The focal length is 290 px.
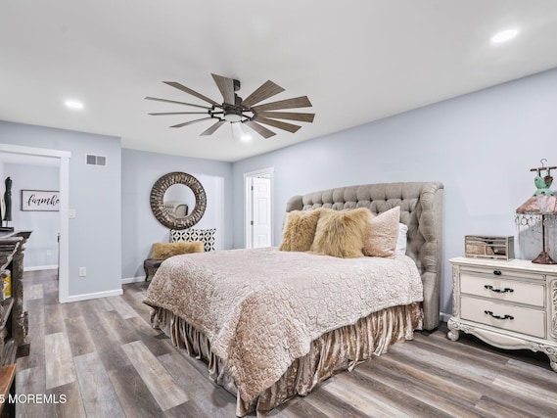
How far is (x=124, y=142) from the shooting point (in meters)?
4.89

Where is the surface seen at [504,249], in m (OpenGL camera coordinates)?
(1.96, -0.35, -2.52)

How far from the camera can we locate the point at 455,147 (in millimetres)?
3099

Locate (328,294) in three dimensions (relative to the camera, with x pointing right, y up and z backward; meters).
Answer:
(0.36, -0.61, -2.11)

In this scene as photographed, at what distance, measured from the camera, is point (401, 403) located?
1798 millimetres

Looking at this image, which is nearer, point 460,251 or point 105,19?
point 105,19

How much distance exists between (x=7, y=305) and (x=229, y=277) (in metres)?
1.81

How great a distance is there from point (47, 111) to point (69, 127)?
69 cm

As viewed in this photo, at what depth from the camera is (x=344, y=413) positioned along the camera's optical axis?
5.64ft

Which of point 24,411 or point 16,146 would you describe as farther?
point 16,146

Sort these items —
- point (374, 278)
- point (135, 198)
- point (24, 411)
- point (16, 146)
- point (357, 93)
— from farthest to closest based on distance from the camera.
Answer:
point (135, 198) → point (16, 146) → point (357, 93) → point (374, 278) → point (24, 411)

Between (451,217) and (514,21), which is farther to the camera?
(451,217)

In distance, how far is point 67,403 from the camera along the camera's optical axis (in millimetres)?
1852

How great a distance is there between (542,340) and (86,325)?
419cm

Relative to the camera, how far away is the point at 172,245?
5463 mm

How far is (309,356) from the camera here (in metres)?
1.99

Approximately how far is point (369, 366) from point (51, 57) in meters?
3.46

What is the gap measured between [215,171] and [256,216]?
4.50 feet

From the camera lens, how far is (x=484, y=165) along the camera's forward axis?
2.88m

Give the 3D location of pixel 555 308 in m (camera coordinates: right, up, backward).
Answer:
(2.05, -0.74, -2.14)

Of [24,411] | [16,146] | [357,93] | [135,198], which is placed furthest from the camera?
[135,198]

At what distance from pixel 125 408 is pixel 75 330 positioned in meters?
1.72

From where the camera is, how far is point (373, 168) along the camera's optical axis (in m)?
3.86
